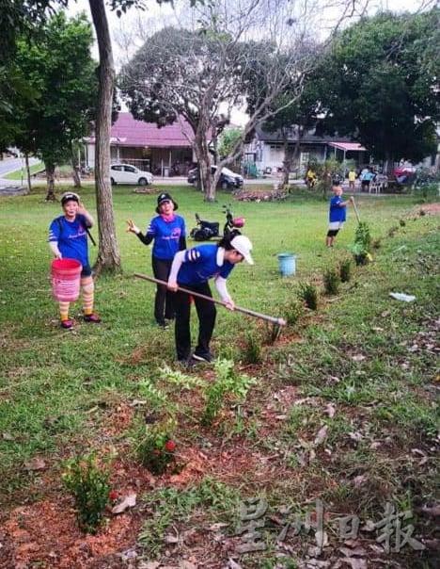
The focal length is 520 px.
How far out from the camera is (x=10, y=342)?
19.5 ft

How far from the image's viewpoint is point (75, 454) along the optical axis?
361cm

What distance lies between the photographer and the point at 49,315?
6961 millimetres

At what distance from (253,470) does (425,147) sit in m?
29.9

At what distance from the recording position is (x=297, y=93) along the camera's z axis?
92.3 ft

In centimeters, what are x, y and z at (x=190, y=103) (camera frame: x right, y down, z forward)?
(-154, -942, 2725)

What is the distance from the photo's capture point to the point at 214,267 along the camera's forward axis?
4.66 metres

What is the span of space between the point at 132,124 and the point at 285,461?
156ft

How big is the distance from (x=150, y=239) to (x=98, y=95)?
3.52 metres

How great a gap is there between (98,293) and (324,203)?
19861 millimetres

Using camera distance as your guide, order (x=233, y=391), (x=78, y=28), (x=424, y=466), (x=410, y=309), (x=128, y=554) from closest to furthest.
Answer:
(x=128, y=554)
(x=424, y=466)
(x=233, y=391)
(x=410, y=309)
(x=78, y=28)

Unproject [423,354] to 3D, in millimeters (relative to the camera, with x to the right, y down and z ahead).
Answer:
(1899, 653, 4883)

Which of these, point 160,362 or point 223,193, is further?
point 223,193

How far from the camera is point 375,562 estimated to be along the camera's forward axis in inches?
104

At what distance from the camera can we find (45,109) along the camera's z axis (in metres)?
23.4

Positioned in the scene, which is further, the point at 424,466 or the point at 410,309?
the point at 410,309

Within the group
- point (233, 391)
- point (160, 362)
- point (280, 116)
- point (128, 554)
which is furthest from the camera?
point (280, 116)

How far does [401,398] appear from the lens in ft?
13.5

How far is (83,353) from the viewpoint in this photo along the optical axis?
214 inches

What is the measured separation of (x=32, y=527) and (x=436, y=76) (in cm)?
2472

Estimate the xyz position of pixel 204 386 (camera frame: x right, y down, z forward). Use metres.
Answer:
(-0.12, 0.82, 4.20)

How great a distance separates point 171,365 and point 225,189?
29.1 metres
